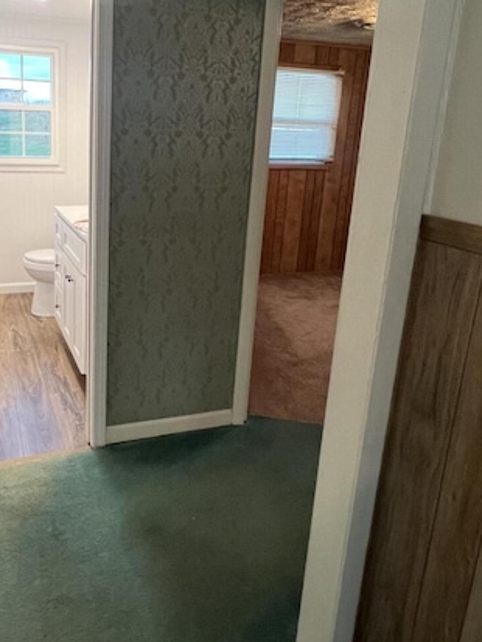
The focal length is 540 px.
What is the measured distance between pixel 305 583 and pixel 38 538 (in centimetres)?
91

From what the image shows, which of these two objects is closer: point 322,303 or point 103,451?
point 103,451

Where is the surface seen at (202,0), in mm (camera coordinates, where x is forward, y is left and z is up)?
(1988, 152, 1261)

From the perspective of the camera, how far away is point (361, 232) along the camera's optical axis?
4.14ft

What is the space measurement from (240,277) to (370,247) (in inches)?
50.9

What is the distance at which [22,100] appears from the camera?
148 inches

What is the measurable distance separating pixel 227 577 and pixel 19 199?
324 centimetres

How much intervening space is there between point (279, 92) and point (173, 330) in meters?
3.42

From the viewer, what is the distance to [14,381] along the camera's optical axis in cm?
284

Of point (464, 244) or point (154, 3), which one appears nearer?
point (464, 244)

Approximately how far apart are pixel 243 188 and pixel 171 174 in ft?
1.14

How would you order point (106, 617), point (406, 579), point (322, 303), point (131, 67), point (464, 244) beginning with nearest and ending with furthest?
point (464, 244) < point (406, 579) < point (106, 617) < point (131, 67) < point (322, 303)

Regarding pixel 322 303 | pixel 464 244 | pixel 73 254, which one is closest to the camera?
pixel 464 244

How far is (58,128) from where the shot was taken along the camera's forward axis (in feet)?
12.9

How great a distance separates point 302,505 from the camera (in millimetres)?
2256

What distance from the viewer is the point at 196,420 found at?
2.63 metres

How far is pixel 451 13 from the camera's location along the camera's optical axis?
42.1 inches

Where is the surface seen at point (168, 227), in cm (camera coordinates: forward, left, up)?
(223, 32, 40)

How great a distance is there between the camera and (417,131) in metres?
1.12

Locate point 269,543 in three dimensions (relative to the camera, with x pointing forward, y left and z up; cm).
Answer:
(204, -7, -76)

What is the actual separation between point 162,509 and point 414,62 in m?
1.71

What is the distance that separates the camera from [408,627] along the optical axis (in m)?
1.39

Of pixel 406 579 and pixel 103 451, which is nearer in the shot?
pixel 406 579
